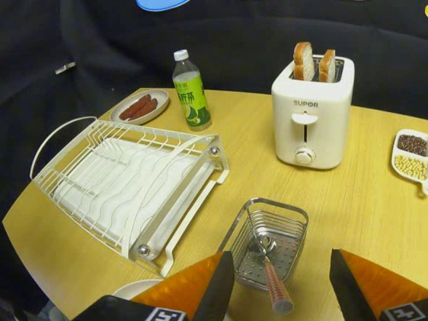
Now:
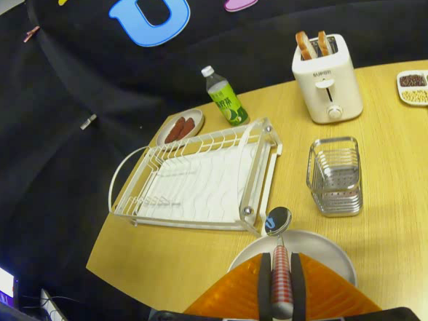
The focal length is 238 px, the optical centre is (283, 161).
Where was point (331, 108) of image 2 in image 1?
[302, 150]
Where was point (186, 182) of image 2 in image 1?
[111, 175]
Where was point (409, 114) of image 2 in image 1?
[393, 187]
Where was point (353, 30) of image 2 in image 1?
[369, 61]
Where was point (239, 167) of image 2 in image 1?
[166, 180]
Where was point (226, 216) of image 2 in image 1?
[128, 236]
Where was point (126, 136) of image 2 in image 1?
[95, 94]
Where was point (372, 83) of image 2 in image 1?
[365, 131]
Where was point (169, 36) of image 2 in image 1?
[170, 5]
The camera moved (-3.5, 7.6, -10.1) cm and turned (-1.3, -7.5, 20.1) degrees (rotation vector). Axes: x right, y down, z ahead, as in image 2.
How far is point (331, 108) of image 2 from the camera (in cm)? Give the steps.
In image 1: (302, 150)
Lens distortion: too large to triangulate
Estimated depth: about 46.3 cm
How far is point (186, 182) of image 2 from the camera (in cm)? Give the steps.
In image 1: (111, 175)
Lens distortion: too large to triangulate
Estimated depth: about 54.1 cm
